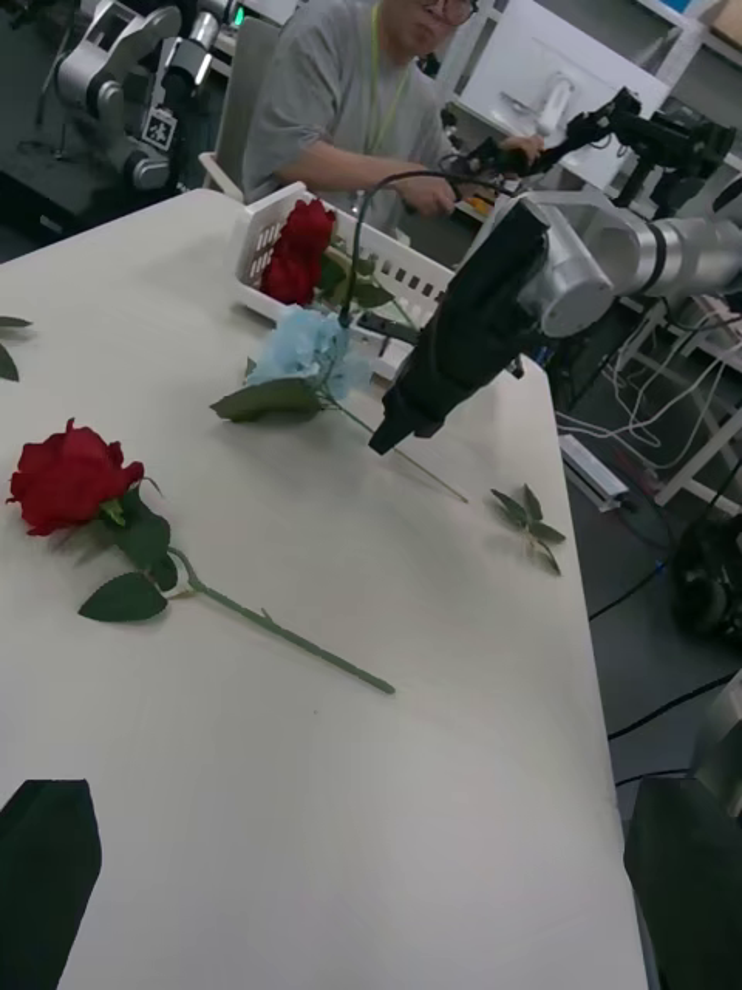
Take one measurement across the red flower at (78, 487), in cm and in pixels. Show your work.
True span ≈ 6.0 cm
Edges: (48, 440), (95, 514)
Span in pixels = √((95 − 48)² + (514 − 440)²) = 88 px
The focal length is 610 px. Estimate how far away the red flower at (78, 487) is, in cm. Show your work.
Depth = focal length × true span / span in pixels = 610 × 6.0 / 88 = 41.6 cm
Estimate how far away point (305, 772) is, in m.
0.387
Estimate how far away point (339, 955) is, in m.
0.321
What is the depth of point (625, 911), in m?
0.414
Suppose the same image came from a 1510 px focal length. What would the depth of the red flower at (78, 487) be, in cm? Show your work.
Depth = focal length × true span / span in pixels = 1510 × 6.0 / 88 = 103.0 cm
